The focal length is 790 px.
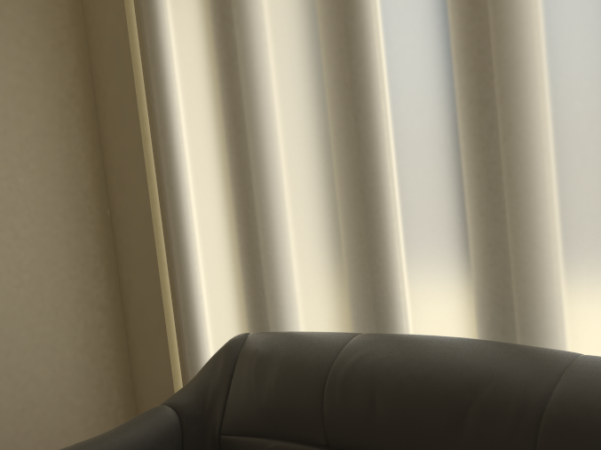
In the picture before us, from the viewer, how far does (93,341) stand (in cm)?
375

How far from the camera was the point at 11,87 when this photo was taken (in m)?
3.50

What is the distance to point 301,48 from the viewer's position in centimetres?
277

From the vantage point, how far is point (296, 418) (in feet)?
7.88

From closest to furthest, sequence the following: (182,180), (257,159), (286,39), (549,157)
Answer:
1. (549,157)
2. (286,39)
3. (257,159)
4. (182,180)

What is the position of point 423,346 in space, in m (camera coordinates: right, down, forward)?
(0.35, 0.35, 2.23)

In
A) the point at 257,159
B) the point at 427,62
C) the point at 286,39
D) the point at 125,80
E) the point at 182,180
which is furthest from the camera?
the point at 125,80

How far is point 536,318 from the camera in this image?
2252 millimetres

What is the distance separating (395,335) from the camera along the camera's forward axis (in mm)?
2362

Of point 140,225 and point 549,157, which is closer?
point 549,157

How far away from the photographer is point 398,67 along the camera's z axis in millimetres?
2483

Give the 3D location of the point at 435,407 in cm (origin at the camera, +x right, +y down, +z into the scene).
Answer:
(35, 48, 205)

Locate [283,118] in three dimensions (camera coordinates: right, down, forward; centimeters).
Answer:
(-6, -39, 288)

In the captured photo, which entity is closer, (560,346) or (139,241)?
(560,346)

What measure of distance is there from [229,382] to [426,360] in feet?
2.79

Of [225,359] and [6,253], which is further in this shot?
[6,253]

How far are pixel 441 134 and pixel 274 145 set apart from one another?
29.4 inches

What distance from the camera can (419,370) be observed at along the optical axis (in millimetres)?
2142

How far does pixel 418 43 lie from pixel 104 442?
5.30 feet

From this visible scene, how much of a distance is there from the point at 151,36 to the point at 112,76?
382 mm

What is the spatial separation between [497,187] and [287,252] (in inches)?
37.1

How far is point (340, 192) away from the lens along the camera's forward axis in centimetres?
273

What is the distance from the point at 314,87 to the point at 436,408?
1.23 metres
